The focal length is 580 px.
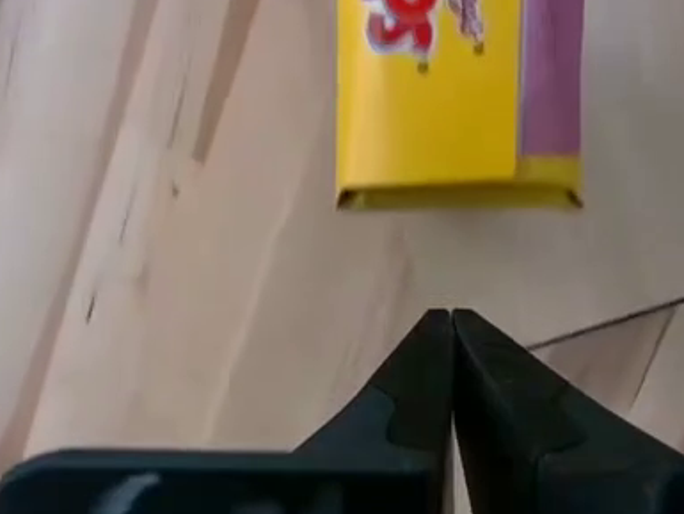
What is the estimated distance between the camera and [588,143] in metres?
0.194

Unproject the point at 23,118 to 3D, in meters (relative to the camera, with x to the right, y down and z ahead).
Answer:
(-0.147, -0.065, 0.281)

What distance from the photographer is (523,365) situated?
0.079 meters

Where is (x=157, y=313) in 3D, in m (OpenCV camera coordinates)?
(-0.087, 0.027, 0.285)

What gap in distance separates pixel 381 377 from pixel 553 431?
23 mm

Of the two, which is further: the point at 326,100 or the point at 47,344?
the point at 47,344

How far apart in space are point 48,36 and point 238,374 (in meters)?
0.178

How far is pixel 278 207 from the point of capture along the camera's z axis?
26.6 centimetres

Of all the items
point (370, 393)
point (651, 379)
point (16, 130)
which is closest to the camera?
point (370, 393)

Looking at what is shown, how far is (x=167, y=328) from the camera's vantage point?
0.285m

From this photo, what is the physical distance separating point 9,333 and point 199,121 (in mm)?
143

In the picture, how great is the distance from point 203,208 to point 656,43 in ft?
0.653

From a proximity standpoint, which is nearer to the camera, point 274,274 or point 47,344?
point 274,274

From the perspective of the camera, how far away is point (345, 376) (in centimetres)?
27.3

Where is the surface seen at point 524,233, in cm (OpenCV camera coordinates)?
(6.7, -0.8, 20.4)

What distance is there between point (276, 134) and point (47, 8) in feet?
0.390

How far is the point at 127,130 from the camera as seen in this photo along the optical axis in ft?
0.895

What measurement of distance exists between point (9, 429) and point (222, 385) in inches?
4.55

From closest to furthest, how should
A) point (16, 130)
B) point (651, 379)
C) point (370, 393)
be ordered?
1. point (370, 393)
2. point (651, 379)
3. point (16, 130)

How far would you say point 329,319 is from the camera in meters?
0.270

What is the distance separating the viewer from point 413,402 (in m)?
0.068

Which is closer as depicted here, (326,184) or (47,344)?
(326,184)

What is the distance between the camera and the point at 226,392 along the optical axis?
0.285m
